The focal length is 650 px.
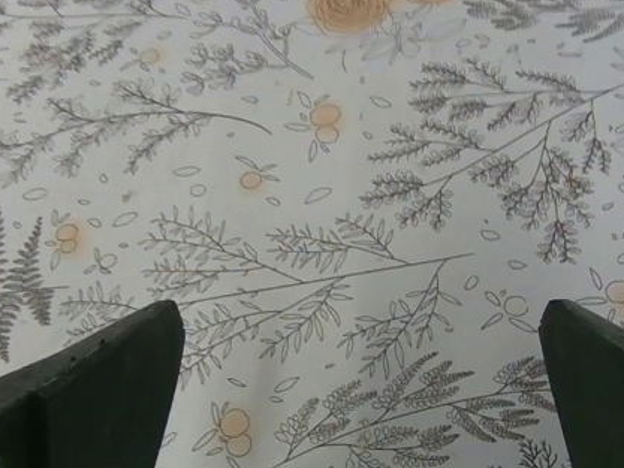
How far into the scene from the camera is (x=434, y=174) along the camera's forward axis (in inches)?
10.01

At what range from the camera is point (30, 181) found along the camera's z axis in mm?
288

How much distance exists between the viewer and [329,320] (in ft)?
0.77

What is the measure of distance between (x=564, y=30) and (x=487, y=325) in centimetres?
14.1

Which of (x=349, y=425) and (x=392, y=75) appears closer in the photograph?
(x=349, y=425)

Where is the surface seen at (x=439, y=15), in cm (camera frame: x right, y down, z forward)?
(5.8, -10.0, 29.1)

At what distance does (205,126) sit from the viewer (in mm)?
285

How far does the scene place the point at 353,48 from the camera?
0.954 feet

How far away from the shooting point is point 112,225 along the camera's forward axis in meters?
0.27

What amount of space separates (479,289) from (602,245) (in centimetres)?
4.8

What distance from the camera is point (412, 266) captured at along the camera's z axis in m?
0.24

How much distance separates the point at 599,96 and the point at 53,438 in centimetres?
24.0

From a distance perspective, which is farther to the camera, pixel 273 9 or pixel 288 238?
pixel 273 9

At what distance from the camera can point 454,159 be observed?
10.08 inches

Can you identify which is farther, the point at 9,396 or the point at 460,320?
the point at 460,320

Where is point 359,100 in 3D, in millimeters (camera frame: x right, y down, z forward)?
(21, -57, 277)

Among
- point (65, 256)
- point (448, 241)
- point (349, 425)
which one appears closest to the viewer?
point (349, 425)

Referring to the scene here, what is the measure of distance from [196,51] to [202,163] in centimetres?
6.3

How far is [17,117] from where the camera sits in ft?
1.01

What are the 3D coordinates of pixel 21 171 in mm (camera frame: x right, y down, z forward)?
(-126, -27, 292)

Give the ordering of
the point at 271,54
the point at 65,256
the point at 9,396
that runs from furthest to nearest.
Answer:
the point at 271,54 → the point at 65,256 → the point at 9,396

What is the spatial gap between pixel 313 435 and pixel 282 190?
98mm

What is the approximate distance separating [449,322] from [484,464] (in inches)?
1.93
